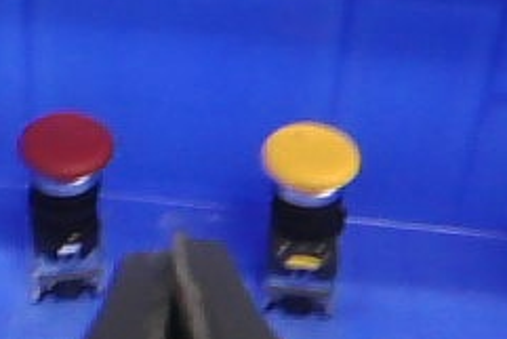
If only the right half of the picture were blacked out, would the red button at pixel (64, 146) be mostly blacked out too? no
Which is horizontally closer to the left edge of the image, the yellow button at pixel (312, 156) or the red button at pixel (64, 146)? the red button
